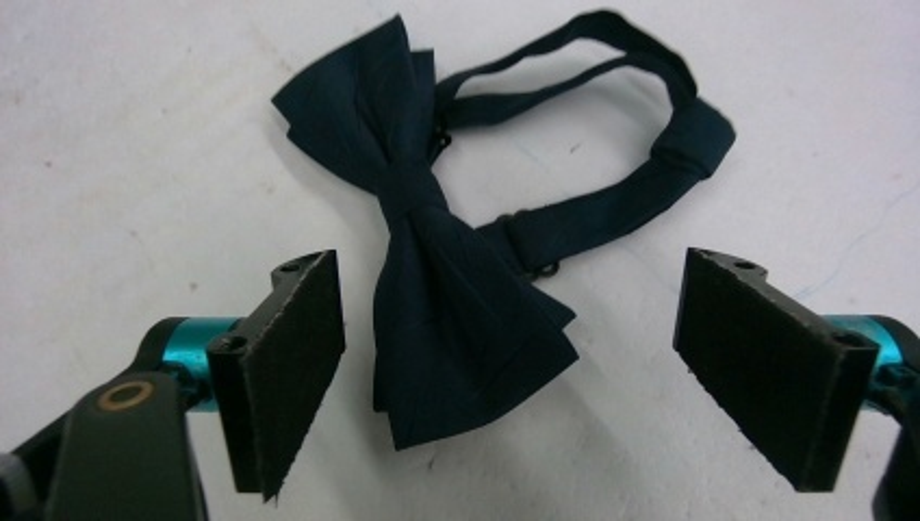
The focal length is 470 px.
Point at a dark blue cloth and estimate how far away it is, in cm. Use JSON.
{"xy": [474, 348], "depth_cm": 10.7}
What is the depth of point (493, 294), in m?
0.105
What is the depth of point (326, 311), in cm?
9.1
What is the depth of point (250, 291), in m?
0.132
